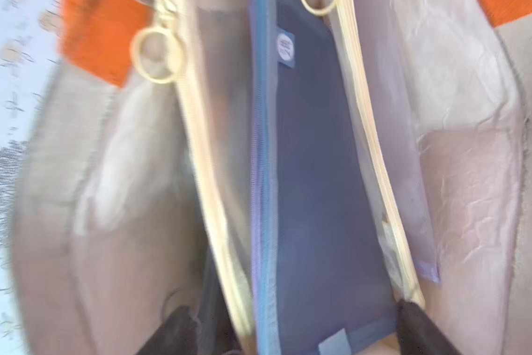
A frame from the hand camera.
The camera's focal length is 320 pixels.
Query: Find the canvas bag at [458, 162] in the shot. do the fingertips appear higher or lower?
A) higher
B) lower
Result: B
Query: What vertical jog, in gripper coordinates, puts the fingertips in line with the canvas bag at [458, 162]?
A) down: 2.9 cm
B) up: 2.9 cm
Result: A
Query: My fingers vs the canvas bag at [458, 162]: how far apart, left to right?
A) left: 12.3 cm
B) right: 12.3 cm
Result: B
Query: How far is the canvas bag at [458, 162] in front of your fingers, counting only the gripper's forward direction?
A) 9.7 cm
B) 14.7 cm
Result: B
